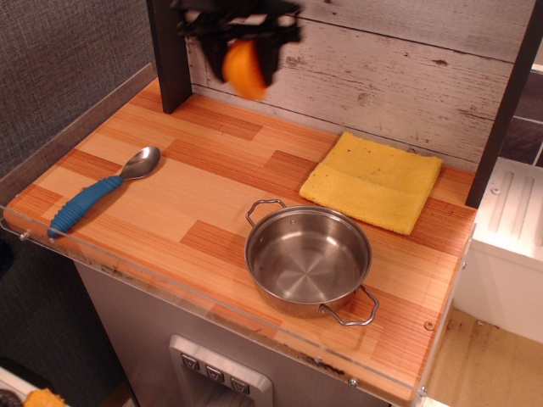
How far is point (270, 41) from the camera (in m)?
0.392
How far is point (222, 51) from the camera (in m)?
0.427
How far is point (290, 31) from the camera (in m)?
0.391
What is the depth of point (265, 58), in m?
0.406
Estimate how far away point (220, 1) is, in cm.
38.0
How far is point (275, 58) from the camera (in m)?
0.405
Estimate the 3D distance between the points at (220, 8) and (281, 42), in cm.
5.5
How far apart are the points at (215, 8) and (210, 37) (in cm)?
2.5
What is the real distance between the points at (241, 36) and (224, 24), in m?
0.017
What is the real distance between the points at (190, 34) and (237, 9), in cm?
5.5
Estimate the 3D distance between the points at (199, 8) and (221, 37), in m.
0.030
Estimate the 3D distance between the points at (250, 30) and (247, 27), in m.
0.004
